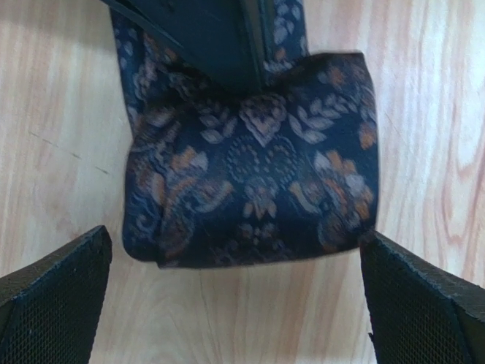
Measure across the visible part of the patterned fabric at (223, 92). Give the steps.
True span ≈ 8.3 cm
Edge pixels: (124, 97), (372, 85)
Span in pixels = sqrt((372 - 124)^2 + (97 - 85)^2) = 248 px
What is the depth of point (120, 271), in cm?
17.1
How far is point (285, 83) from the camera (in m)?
0.14
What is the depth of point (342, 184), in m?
0.13
